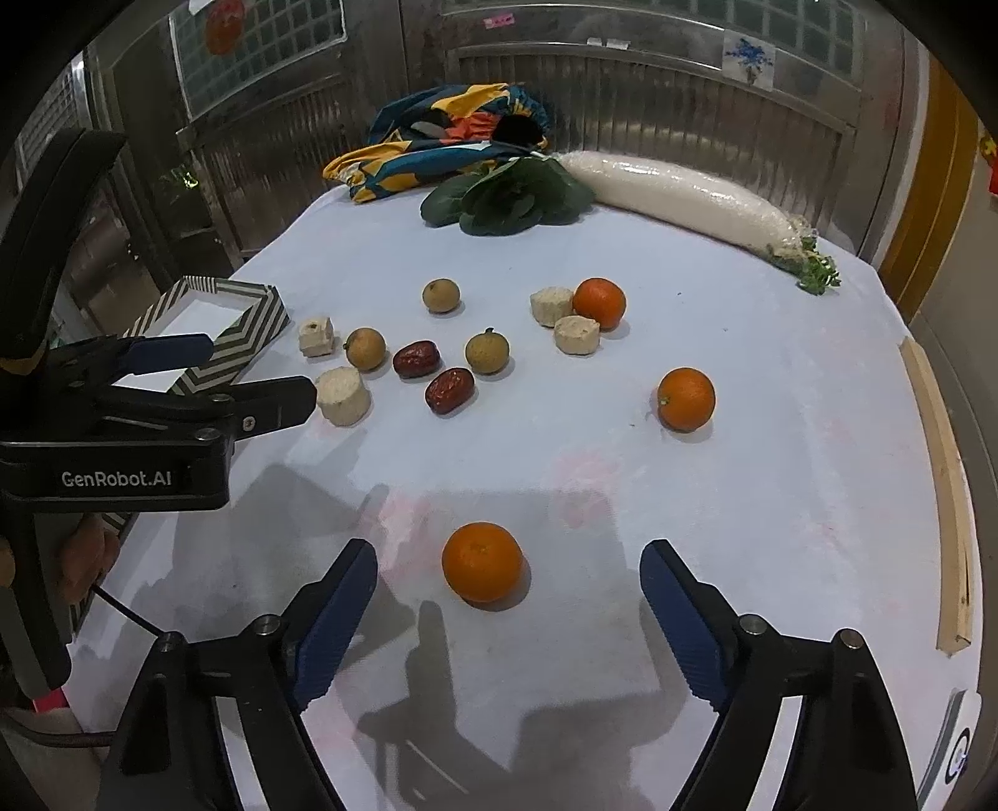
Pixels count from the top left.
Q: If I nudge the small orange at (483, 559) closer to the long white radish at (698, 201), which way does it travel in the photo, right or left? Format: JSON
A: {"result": "right"}
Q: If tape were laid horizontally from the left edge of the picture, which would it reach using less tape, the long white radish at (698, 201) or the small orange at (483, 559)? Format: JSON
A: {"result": "the small orange"}
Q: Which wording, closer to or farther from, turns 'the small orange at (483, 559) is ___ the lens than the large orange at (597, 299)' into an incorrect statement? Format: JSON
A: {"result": "farther from"}
